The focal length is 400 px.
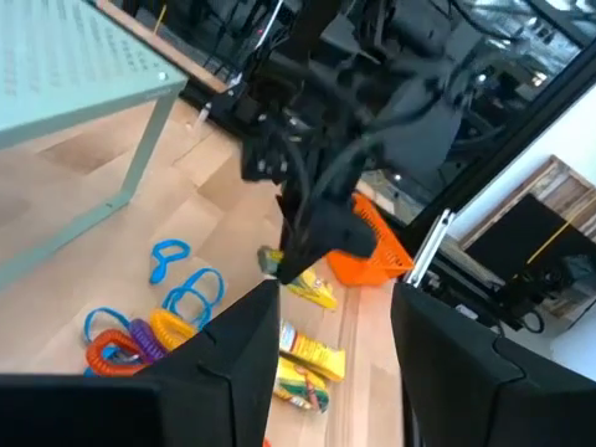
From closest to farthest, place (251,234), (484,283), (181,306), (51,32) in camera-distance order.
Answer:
(51,32), (181,306), (251,234), (484,283)

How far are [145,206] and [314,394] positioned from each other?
0.27 m

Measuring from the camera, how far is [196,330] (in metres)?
0.37

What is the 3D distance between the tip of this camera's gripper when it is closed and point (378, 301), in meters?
0.54

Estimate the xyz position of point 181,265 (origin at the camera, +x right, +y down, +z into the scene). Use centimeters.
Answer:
(-12.2, 4.4, 42.0)

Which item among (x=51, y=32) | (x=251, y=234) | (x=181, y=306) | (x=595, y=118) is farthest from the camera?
(x=595, y=118)

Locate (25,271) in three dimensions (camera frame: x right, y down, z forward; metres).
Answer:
(-0.214, 0.038, 0.310)

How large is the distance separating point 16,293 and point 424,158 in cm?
31.8

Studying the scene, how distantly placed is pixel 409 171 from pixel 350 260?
1.008ft

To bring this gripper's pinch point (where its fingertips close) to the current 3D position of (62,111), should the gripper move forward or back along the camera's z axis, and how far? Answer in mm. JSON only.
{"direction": "forward", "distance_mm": 122}

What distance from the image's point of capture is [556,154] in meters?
2.35

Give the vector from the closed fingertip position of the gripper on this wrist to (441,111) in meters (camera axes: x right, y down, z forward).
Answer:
(0.093, -0.101, 0.178)

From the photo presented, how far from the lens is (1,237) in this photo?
1.039 feet

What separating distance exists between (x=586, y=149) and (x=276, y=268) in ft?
8.46

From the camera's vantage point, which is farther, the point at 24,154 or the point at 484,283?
the point at 484,283

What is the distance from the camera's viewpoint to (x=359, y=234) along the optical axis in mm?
327

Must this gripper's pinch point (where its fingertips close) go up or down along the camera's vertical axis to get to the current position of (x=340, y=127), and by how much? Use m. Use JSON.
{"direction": "up", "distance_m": 0.097}

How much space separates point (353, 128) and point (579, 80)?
19.42 inches

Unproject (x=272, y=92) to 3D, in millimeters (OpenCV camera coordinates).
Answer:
(-42, -214, 659)

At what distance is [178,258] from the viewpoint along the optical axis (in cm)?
42.1

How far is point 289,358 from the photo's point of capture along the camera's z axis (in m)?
0.40

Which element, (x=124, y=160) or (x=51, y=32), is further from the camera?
(x=124, y=160)

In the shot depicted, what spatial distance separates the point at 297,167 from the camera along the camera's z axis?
1.132 ft

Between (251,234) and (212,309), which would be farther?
(251,234)

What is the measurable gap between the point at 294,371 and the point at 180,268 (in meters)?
0.16

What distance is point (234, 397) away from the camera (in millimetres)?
60

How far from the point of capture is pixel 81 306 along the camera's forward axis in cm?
32.0
